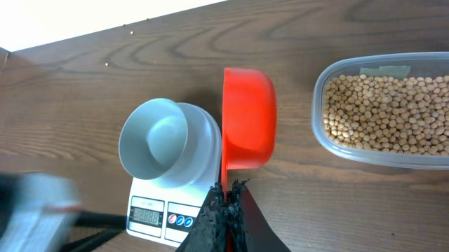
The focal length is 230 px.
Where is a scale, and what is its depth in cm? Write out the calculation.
Position in the image: (167, 197)
Opposite edges: (143, 238), (210, 115)
Apparent size = √((210 - 143)² + (238 - 115)²) = 140 px
Physical size ≈ 22.0 cm
Distance from the camera = focal length × physical size / apparent size = 230 × 22.0 / 140 = 36.1 cm
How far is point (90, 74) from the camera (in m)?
0.567
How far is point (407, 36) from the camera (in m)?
0.316
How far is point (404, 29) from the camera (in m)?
0.321
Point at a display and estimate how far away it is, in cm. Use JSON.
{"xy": [147, 216], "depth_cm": 36.0}
